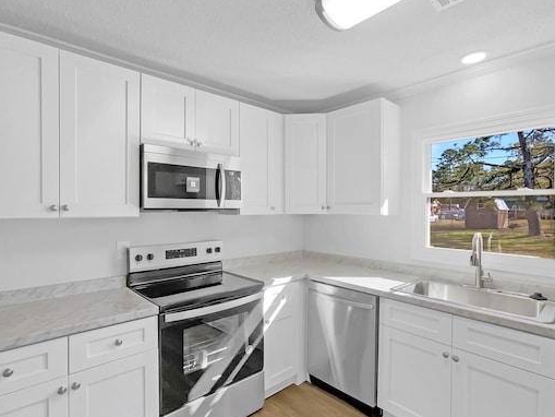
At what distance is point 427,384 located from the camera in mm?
1906

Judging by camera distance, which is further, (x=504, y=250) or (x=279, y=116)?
(x=279, y=116)

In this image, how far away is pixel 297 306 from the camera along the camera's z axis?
8.38 feet

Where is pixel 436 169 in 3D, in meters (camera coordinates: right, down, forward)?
(1.28, -0.31, 2.61)

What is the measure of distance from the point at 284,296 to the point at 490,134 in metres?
1.90

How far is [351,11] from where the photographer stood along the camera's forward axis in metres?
1.52

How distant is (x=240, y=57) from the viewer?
6.91 ft

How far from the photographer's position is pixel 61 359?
4.70 feet

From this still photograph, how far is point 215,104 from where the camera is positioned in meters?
2.34

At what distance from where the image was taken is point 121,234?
2193mm

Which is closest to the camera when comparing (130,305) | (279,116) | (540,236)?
(130,305)

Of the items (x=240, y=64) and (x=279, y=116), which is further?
(x=279, y=116)

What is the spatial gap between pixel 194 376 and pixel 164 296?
514mm

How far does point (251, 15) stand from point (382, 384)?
2373 millimetres

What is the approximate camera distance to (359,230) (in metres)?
3.03

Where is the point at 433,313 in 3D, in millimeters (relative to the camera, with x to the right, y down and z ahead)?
(929, 630, 1883)

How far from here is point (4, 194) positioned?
152 cm

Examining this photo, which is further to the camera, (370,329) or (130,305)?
(370,329)

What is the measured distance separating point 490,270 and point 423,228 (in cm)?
55

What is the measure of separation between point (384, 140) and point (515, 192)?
95 cm

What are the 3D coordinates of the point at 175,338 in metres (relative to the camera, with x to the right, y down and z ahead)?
(-0.58, 0.74, 1.78)

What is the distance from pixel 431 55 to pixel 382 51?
32 centimetres

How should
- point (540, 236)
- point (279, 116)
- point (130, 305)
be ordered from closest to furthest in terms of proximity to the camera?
point (130, 305) → point (540, 236) → point (279, 116)
